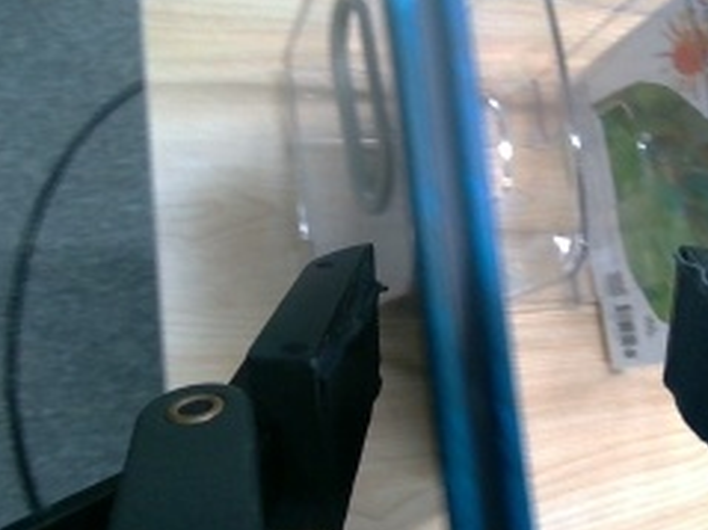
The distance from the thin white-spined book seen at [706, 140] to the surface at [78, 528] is 28 centimetres.
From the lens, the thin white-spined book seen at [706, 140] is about 27 centimetres away.
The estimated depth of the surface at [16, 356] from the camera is 89 centimetres.
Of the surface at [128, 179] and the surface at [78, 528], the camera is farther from the surface at [128, 179].
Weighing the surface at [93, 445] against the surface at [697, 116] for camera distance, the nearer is the surface at [697, 116].
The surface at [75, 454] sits 88 centimetres from the camera.
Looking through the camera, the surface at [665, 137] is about 29 centimetres away.
